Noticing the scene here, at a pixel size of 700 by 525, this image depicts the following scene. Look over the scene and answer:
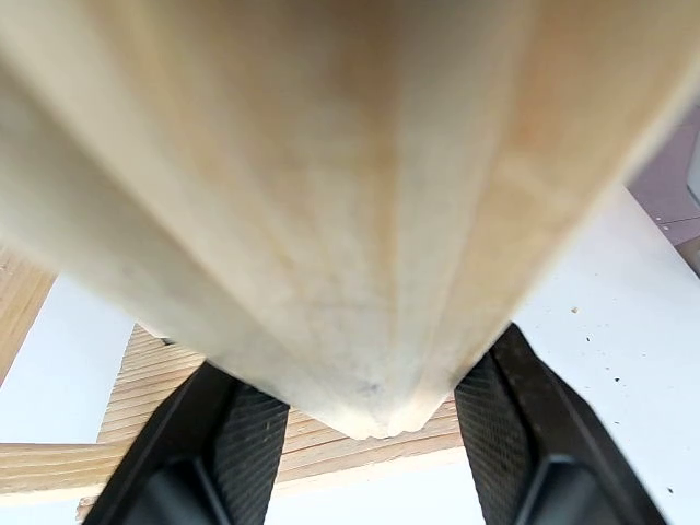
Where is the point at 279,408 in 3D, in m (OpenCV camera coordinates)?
(-0.019, 0.029, 0.076)

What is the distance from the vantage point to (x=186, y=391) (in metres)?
0.06

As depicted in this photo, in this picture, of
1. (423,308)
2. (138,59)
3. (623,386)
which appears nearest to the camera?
(138,59)

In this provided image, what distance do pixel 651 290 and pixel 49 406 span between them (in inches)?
17.41

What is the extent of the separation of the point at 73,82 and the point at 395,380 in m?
0.07

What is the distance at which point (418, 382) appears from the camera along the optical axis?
0.07 m

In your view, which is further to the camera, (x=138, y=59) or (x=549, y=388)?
(x=549, y=388)

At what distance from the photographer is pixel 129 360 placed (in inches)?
10.23

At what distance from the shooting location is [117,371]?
259 millimetres

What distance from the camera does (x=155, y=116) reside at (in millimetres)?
38

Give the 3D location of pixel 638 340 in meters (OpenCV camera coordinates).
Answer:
(0.170, 0.035, 0.203)

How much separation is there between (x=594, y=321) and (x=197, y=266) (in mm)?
243

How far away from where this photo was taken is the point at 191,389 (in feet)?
0.21

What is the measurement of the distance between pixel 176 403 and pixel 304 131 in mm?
53

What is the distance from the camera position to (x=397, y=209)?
4.5 cm

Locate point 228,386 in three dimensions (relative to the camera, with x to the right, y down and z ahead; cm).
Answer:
(-2.5, 2.0, 6.3)

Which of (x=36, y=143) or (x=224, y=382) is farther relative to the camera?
(x=224, y=382)

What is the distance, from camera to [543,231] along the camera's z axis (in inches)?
1.93

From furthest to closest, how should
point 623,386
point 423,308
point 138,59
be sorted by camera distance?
1. point 623,386
2. point 423,308
3. point 138,59

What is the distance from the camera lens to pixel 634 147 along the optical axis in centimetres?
4.3

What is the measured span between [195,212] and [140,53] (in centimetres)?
1.8

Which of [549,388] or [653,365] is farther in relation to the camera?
[653,365]

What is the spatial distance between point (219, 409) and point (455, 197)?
53 millimetres
